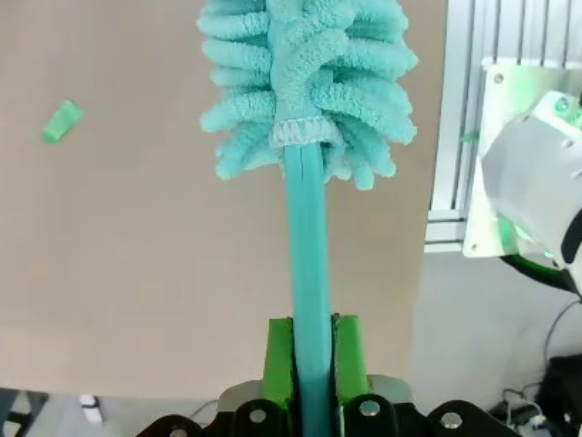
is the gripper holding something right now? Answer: yes, it's gripping something by the handle.
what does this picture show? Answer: it shows a robot-style gripper holding a fluffy teal duster above a tan surface.
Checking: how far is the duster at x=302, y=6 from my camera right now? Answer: Approximately 12.0cm.
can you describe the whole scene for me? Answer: a gripper with green-lined jaws is holding a teal duster by its handle over a plain tan surface. a small green object lies on the surface to the left. on the right there's a white piece of equipment on a metal plate, next to some silver rails.
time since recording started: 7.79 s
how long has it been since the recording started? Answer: 7.79 seconds
